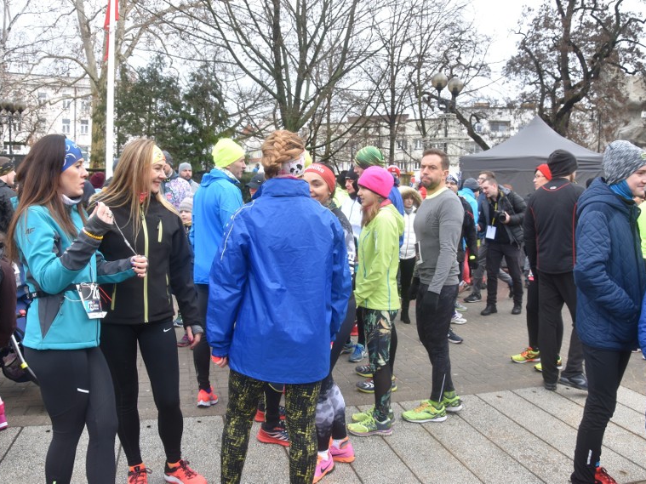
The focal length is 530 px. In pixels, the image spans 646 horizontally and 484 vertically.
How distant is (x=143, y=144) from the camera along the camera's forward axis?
2.92 metres

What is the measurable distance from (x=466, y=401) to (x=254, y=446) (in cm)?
191

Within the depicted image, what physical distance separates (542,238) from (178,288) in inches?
138

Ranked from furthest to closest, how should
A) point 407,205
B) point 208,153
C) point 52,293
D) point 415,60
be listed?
point 415,60
point 208,153
point 407,205
point 52,293

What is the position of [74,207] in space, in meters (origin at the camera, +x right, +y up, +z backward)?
(-1.25, 0.17, -2.69)

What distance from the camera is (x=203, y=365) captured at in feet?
13.9

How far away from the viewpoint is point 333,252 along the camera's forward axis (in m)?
2.60

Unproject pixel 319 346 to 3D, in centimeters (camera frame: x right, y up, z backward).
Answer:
(-2, -50, -252)

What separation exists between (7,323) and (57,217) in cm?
131

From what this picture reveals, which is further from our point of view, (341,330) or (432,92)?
(432,92)

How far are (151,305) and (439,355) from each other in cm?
225

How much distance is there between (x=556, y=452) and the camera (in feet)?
11.8

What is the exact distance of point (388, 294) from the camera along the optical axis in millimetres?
3836

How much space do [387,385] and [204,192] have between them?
6.84 feet

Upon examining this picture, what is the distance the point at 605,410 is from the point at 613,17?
76.8 ft

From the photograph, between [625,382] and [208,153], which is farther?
[208,153]

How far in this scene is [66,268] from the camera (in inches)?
91.5

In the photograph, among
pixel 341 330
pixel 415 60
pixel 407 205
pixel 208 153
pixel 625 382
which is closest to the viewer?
pixel 341 330

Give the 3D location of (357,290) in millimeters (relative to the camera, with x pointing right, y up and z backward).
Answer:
(253, -360, -3920)

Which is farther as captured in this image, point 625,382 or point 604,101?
point 604,101

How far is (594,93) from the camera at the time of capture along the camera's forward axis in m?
21.6

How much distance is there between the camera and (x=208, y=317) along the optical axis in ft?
8.20

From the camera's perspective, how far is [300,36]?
1297 centimetres
